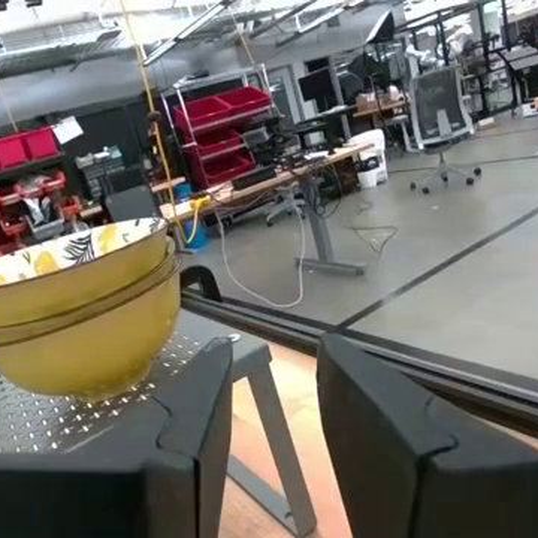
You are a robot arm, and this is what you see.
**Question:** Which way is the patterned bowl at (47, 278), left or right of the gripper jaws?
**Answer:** Left.

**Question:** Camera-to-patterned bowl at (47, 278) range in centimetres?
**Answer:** Roughly 20.6 cm.

